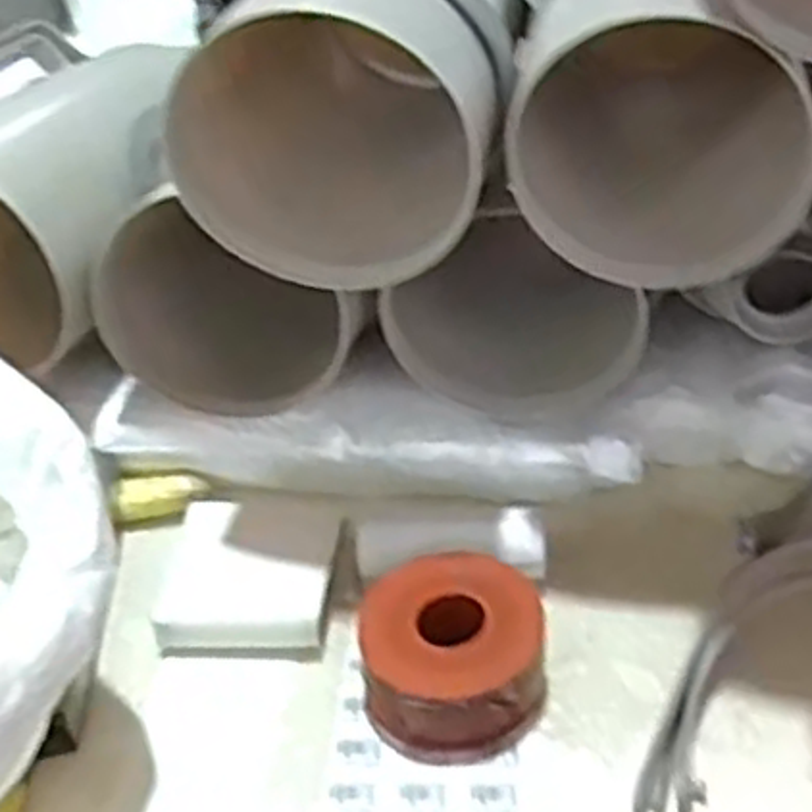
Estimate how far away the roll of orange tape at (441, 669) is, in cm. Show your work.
Edges: (451, 553), (451, 762)
Physical span ≈ 11.3 cm
Apparent span = 762 − 553 = 209 px
Focal length ≈ 1150 px
Depth = focal length × physical span ÷ apparent span = 1150 × 11.3 ÷ 209 = 62.2 cm
